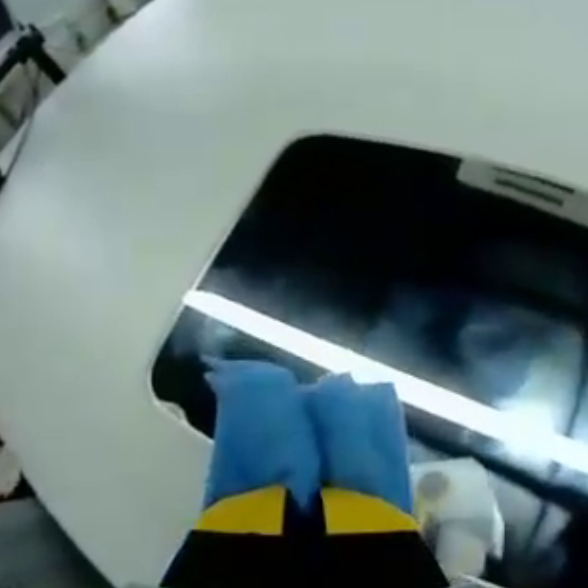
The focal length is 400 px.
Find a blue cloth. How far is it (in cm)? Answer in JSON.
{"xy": [330, 433], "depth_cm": 11.1}
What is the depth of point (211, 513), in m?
0.089
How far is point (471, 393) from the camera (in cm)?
12.1
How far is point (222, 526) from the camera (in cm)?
8.3
